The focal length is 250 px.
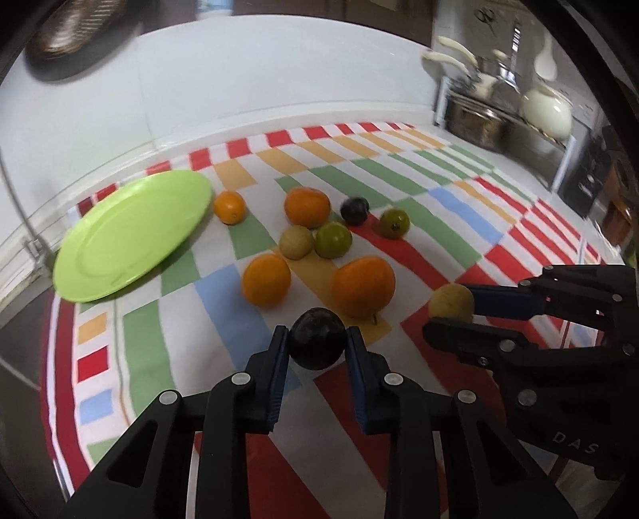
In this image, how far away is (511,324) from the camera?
0.148 m

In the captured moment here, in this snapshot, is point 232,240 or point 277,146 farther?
point 277,146

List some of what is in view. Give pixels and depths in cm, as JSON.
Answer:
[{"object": "striped cloth", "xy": [459, 208], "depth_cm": 25.7}, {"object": "lime-green plate", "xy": [131, 236], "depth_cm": 20.9}, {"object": "dark plum", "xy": [317, 338], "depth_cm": 10.8}, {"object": "small yellowish fruit", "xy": [296, 242], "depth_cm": 18.1}]

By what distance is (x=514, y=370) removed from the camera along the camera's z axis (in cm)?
6.5

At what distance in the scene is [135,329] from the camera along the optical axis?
143 mm

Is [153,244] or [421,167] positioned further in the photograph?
[421,167]

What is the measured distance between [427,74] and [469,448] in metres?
0.760

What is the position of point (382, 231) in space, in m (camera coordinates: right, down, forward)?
(0.058, -0.035, 0.209)

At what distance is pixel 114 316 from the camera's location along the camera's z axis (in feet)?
0.486

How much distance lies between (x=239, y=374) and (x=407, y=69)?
2.240 ft

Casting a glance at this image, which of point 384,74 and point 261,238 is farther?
point 384,74

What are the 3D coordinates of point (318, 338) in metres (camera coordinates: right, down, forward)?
(0.001, 0.031, 0.108)

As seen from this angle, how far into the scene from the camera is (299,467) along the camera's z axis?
9.6 cm

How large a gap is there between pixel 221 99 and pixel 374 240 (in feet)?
1.083

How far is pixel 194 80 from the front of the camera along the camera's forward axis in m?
0.250

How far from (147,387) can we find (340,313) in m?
0.139

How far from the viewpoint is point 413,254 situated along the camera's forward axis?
199mm

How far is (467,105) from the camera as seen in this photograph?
439mm
